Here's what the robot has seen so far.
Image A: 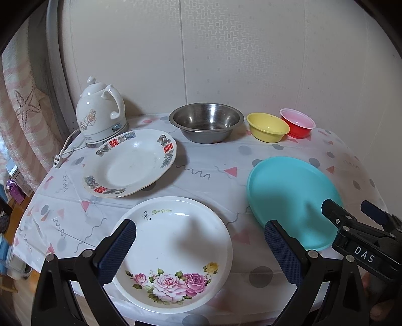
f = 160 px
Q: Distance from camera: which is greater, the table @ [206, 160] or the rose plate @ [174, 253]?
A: The table
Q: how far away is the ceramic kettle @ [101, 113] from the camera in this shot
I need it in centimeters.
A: About 31.5 cm
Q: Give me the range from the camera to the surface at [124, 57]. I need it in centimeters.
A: About 33.3 cm
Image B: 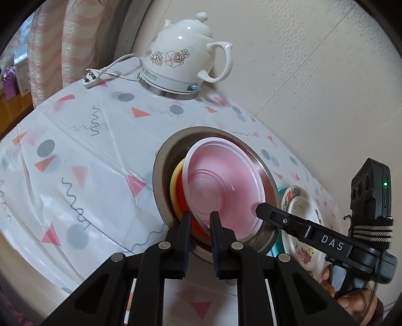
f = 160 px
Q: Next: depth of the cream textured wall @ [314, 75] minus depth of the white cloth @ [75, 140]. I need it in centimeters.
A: About 11.0 cm
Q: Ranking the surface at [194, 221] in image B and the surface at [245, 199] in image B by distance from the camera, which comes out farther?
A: The surface at [245, 199] in image B
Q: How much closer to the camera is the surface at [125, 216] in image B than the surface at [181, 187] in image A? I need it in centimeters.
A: 10.8 cm
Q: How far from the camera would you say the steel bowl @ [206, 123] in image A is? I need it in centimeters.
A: About 40.1 cm
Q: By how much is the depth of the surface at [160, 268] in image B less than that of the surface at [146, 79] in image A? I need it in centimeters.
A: 33.7 cm
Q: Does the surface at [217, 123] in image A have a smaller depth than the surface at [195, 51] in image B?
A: Nope
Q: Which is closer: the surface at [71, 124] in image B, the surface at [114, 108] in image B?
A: The surface at [71, 124] in image B
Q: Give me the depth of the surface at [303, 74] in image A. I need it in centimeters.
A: About 35.2 cm
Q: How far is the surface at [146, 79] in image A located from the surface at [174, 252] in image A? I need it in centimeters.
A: About 47.7 cm
